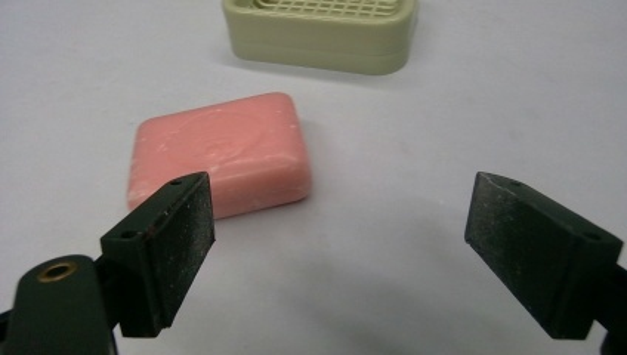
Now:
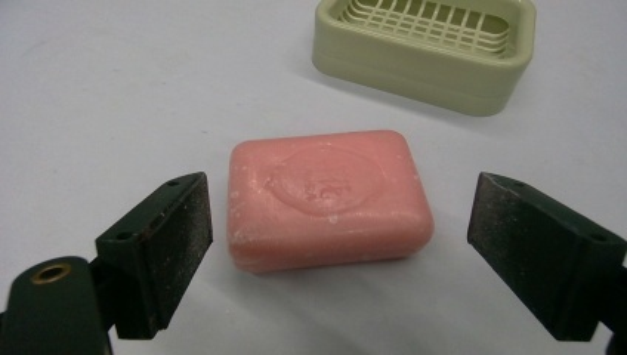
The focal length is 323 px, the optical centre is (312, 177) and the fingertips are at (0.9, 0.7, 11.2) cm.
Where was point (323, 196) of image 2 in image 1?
[208, 152]
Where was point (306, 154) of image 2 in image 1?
[198, 121]
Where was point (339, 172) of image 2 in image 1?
[224, 131]
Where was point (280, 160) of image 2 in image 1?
[175, 129]
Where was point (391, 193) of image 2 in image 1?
[267, 141]
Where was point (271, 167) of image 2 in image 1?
[166, 136]
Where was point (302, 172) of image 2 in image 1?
[192, 135]
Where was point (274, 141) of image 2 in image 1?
[173, 115]
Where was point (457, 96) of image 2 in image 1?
[357, 59]
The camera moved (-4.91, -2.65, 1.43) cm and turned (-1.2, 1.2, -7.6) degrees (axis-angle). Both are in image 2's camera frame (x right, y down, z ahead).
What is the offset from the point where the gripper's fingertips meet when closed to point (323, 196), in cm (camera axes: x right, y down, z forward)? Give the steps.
Same point in image 1: (208, 152)
Lens distortion: small
Corrected for the turn = (208, 152) rotated by (1.2, -1.2, 7.6) degrees = (205, 131)
Shift in x = 205 − 323 = -118 px
Pixels from centre = 205 − 312 = -107 px
Depth = (focal length × move right − pixels from centre × move ahead) ÷ shift = (323 × (-4.91) − (-107) × 1.43) ÷ (-118) = (-1585.93 − (-153.01)) ÷ (-118) = -1432.92 ÷ (-118) = 12.1 cm
Right of the camera = (x − centre x) × depth ÷ focal length = (323 − 312) × 12.1 ÷ 323 = 0.4 cm
Down from the camera = (y − centre y) × depth ÷ focal length = (196 − 177) × 12.1 ÷ 323 = 0.7 cm
Offset = (right, down, depth) − fingertips = (0.4, 0.7, 12.1) − (0.9, 0.7, 11.2) = (-0.5, 0.0, 0.9) cm
Between the fingers? maybe
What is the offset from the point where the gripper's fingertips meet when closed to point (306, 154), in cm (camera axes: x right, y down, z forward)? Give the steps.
Same point in image 1: (198, 121)
Lens distortion: small
Corrected for the turn = (198, 121) rotated by (1.2, -1.2, 7.6) degrees = (199, 98)
Shift in x = 199 − 306 = -107 px
Pixels from centre = 199 − 312 = -113 px
Depth = (focal length × move right − pixels from centre × move ahead) ÷ shift = (323 × (-4.91) − (-113) × 1.43) ÷ (-107) = (-1585.93 − (-161.59)) ÷ (-107) = -1424.34 ÷ (-107) = 13.3 cm
Right of the camera = (x − centre x) × depth ÷ focal length = (306 − 312) × 13.3 ÷ 323 = -0.2 cm
Down from the camera = (y − centre y) × depth ÷ focal length = (154 − 177) × 13.3 ÷ 323 = -0.9 cm
Offset = (right, down, depth) − fingertips = (-0.2, -0.9, 13.3) − (0.9, 0.7, 11.2) = (-1.1, -1.6, 2.1) cm
Between the fingers? no
